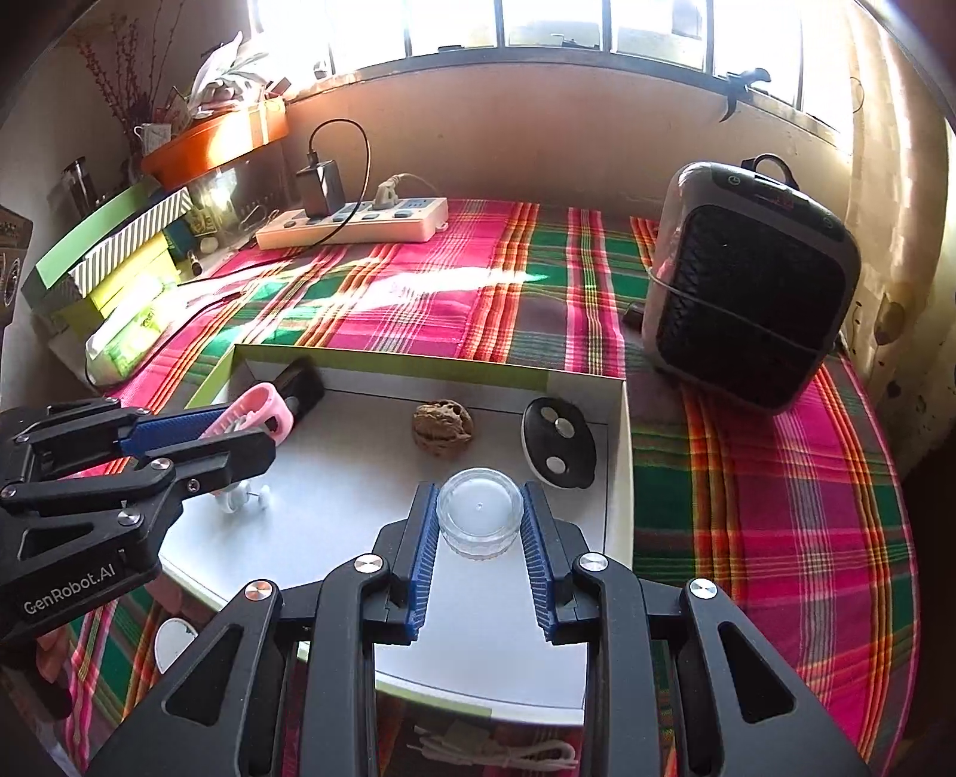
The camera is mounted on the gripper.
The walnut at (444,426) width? Approx. 29 mm.
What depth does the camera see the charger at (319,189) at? Approx. 350 mm.
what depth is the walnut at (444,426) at Approx. 165 mm.
